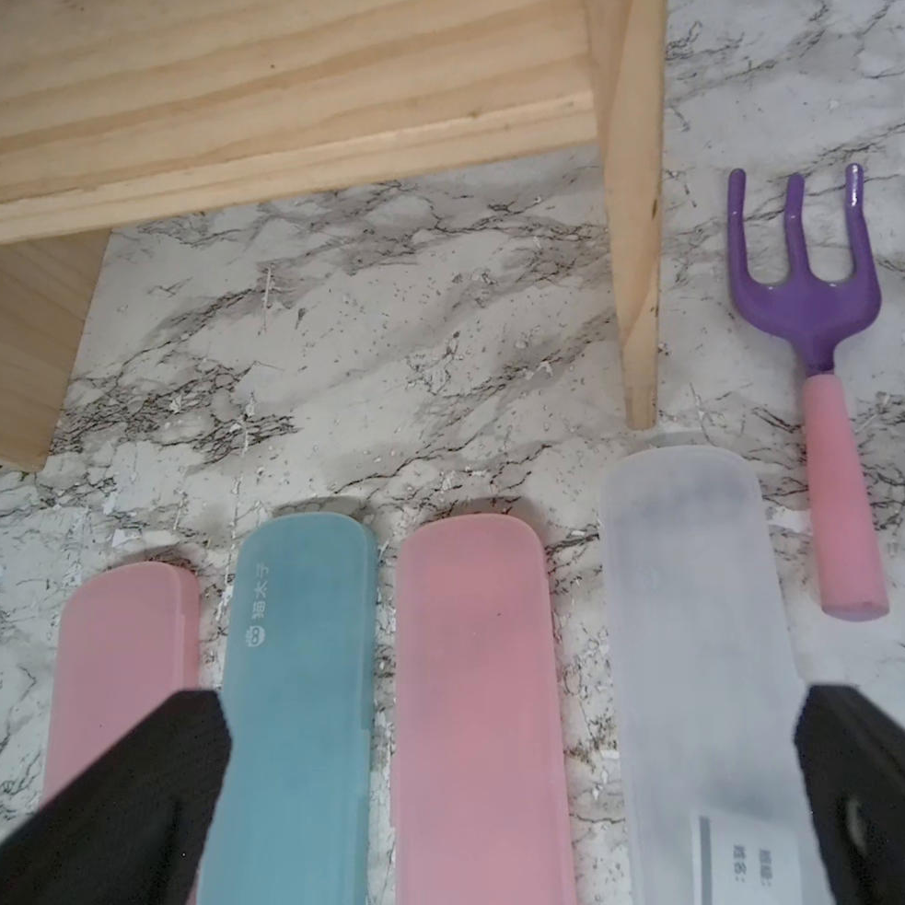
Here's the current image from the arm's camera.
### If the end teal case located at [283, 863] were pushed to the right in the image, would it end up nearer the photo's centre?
yes

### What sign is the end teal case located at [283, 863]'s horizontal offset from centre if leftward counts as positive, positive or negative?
positive

